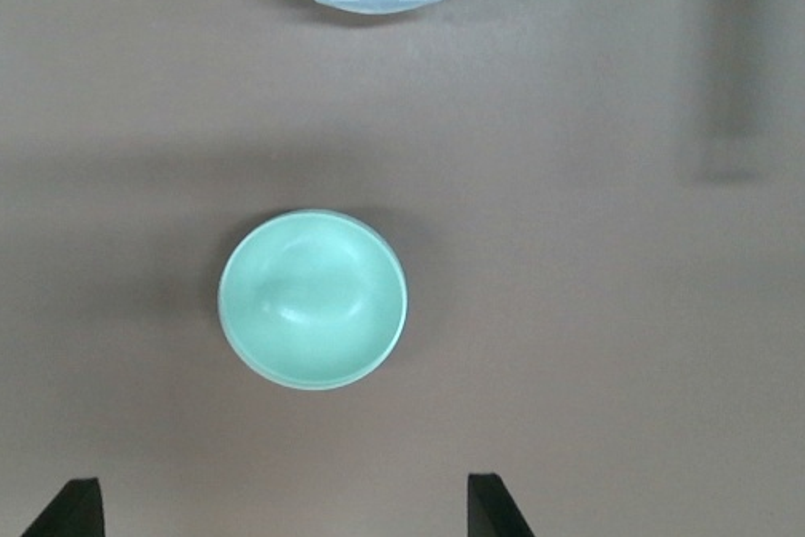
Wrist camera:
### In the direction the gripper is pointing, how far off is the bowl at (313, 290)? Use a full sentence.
In the gripper's forward direction, the gap from the tips to the bowl at (313, 290) measures 32.5 centimeters.

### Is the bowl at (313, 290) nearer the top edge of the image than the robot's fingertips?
Yes.

